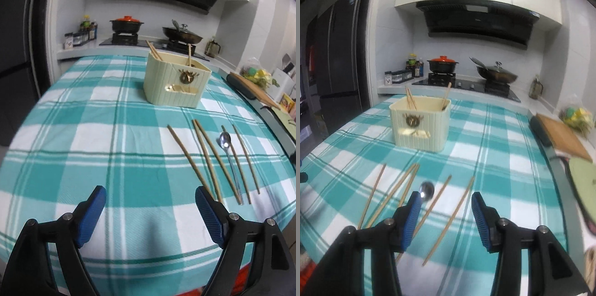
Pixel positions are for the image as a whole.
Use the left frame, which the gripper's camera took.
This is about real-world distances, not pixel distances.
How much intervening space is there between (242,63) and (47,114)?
4.032 ft

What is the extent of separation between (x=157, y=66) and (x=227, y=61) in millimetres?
1046

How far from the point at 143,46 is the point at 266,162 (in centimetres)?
86.0

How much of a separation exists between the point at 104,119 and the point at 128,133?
0.224 feet

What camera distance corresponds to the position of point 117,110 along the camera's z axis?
1.055 feet

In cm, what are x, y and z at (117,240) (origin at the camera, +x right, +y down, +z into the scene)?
(-4.0, 11.8, 15.0)

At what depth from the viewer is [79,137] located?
0.25 m

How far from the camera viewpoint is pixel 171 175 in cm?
23.0

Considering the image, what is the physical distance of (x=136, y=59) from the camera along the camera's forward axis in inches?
25.40

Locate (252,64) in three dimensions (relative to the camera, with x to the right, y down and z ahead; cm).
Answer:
(78.6, -64.2, 69.6)

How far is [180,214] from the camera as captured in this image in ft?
0.61

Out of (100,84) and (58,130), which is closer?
(58,130)

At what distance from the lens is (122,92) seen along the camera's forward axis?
15.10 inches

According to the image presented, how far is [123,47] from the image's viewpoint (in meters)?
0.64

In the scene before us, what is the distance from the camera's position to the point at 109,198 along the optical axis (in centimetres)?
18.8

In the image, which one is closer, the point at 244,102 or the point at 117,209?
the point at 117,209

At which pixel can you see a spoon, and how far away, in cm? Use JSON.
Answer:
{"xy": [225, 141], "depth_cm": 29.3}

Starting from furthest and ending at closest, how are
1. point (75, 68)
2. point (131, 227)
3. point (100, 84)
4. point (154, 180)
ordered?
1. point (75, 68)
2. point (100, 84)
3. point (154, 180)
4. point (131, 227)
